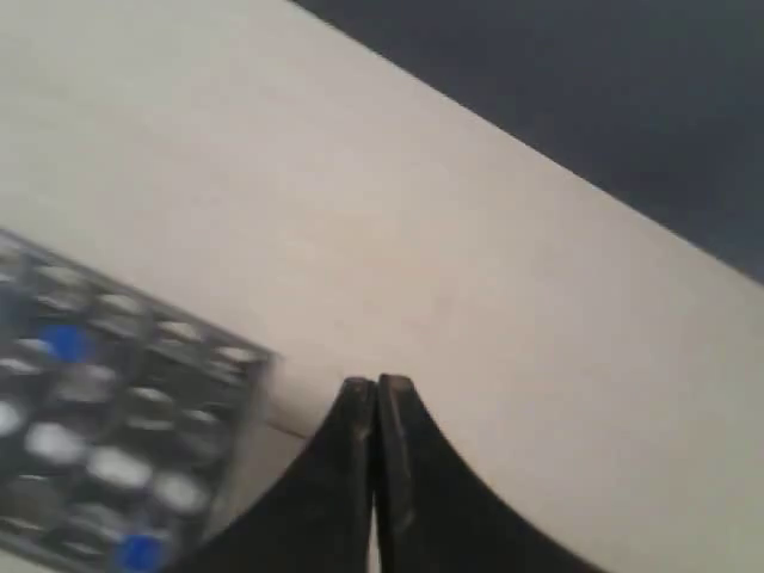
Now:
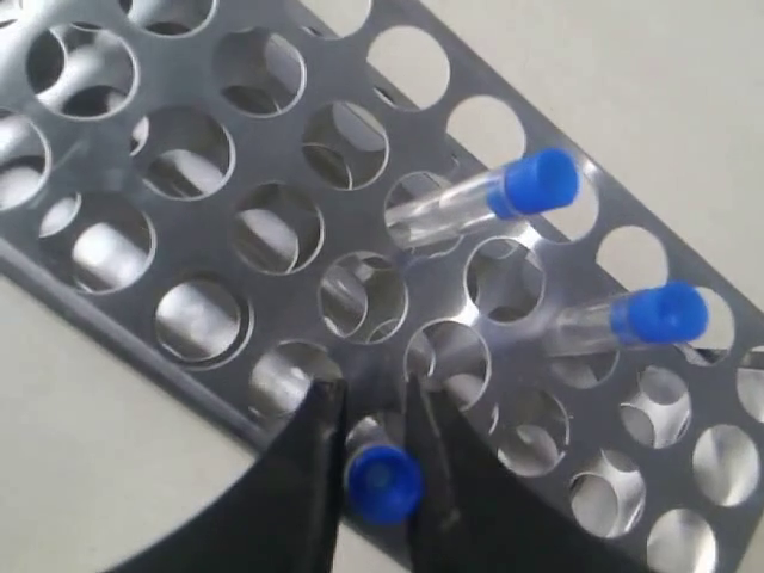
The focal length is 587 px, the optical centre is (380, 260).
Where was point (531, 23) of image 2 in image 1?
[108, 158]
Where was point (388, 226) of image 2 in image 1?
out of view
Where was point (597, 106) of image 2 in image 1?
[173, 205]
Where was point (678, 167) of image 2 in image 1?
[248, 234]
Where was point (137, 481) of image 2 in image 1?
out of view
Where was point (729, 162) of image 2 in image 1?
[290, 223]
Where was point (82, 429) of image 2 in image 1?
out of view
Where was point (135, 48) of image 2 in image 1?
out of view
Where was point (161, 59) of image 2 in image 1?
out of view
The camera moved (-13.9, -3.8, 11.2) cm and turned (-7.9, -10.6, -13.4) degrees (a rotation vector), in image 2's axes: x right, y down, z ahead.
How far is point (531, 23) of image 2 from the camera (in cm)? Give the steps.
Same point in image 1: (108, 158)
Lens distortion: small
Without the rotation = (108, 158) rotated by (7.9, 10.6, 13.4) degrees = (261, 34)
Disparity in x = 261 − 531 = -270 px
Pixels from centre = 261 − 380 = -119 px
Depth = (focal length × move right − pixels from centre × move ahead) / disparity = (587 × (-13.9) − (-119) × 11.2) / (-270) = (-8159.3 − (-1332.8)) / (-270) = -6826.5 / (-270) = 25.3 cm
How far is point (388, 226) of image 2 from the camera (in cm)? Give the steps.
Same point in image 1: out of view, so can't triangulate
Depth ≈ 14.1 cm
